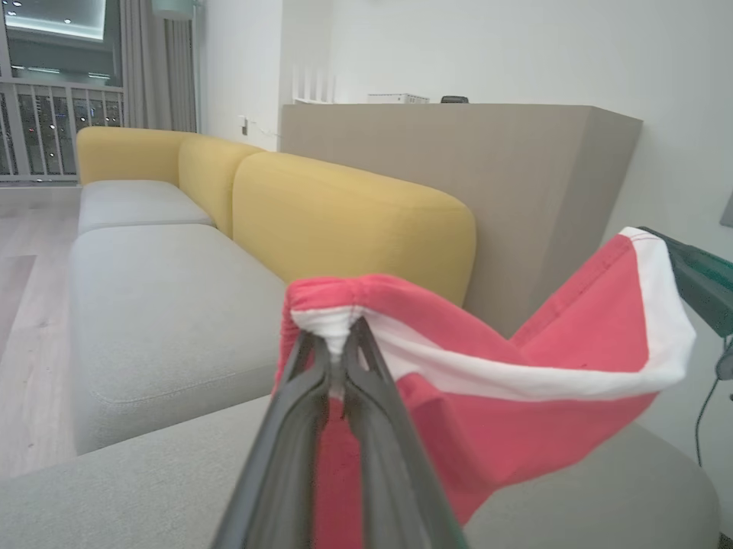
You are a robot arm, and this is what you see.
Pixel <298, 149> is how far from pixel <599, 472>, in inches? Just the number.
66.5

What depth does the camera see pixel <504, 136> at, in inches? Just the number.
36.6

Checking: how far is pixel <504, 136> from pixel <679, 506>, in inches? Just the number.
30.7

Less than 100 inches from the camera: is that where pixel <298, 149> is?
Yes

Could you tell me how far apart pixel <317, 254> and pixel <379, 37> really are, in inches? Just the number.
44.5

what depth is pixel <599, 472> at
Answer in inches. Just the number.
21.4

